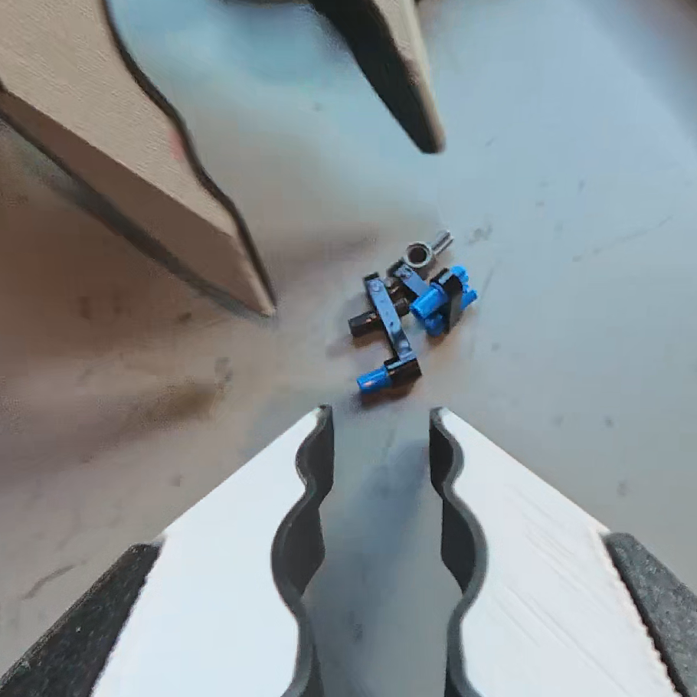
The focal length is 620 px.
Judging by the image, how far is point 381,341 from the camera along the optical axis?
0.557 feet

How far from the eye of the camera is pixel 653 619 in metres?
0.073

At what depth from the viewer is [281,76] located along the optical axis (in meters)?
0.209

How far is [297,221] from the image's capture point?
188mm

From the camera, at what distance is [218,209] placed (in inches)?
5.40

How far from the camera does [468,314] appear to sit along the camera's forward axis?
0.559 ft

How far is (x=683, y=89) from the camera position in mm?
192

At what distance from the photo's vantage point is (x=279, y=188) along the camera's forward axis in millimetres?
193
